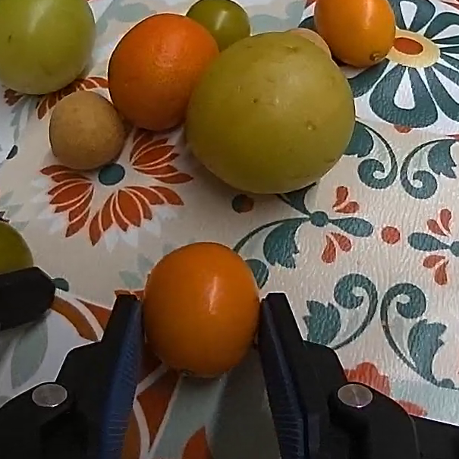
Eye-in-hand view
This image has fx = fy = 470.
1. Choose true or false: the orange seen at <199, 297> is to the right of the large green fruit seen at <271, 109>.
[A] false
[B] true
[A] false
2. Looking at this photo, which side of the large green fruit seen at <271, 109> holds the orange seen at <199, 297>, right or left?
[A] left
[B] right
[A] left
